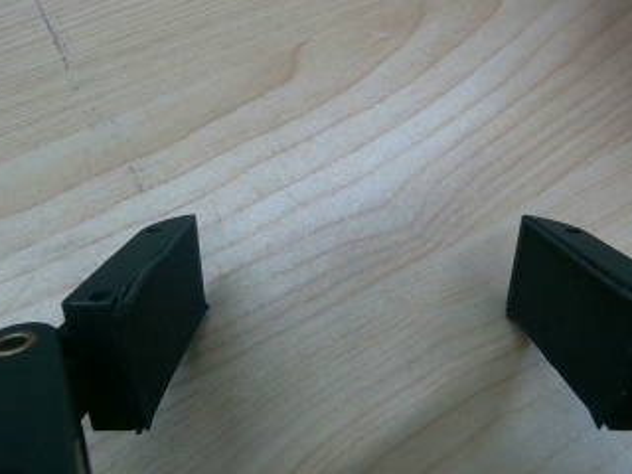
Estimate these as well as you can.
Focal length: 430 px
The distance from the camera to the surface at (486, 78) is 15cm.
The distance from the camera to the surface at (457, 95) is 15cm.
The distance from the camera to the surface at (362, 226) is 13cm.
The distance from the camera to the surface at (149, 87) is 15cm.
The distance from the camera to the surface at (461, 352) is 12cm.
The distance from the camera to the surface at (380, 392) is 11cm.
